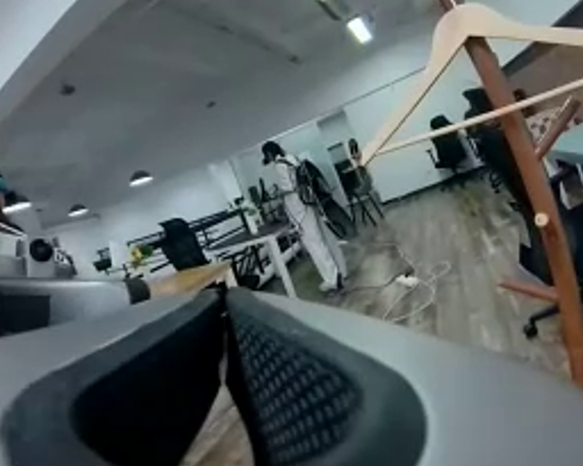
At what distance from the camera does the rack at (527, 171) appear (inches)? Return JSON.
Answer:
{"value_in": 17.3}
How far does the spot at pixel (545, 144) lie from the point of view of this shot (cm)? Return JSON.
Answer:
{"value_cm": 41.6}
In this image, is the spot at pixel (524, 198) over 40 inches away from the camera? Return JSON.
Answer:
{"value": true}
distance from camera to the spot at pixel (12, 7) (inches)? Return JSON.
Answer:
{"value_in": 46.9}
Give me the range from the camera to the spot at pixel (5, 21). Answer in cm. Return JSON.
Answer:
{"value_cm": 123.4}
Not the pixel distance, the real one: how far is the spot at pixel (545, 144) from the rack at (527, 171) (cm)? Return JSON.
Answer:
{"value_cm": 4.4}
